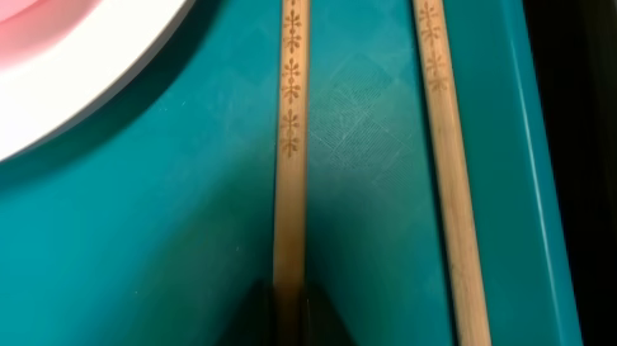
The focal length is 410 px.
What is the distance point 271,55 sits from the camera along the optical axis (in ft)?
0.36

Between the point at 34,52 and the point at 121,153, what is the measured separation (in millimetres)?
34

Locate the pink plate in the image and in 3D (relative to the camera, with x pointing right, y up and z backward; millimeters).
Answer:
(9, 41), at (-78, 34, -100)

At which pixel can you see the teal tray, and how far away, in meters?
(139, 281), 0.103 meters

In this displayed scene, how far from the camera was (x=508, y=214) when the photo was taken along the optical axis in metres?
0.10

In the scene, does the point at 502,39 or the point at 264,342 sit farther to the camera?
the point at 502,39

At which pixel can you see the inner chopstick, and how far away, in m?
(293, 117), 0.106 m

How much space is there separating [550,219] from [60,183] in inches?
4.74

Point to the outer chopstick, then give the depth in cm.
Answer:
[442, 117], 10.6 cm

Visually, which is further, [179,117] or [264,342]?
[179,117]

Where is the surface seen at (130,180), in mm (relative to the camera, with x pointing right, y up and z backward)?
(-47, -2, -106)

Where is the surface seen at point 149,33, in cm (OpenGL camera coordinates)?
(-3.7, 3.2, -9.1)

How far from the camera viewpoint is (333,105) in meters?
0.11

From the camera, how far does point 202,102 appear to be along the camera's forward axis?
0.355 ft

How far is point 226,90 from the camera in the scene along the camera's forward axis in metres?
0.11

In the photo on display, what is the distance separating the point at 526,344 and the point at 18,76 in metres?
0.14

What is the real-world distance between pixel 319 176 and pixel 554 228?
0.06m

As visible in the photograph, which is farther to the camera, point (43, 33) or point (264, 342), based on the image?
point (43, 33)

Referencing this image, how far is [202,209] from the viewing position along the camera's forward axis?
0.345 ft

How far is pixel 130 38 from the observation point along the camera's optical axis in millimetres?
92

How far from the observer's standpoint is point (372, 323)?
103 mm
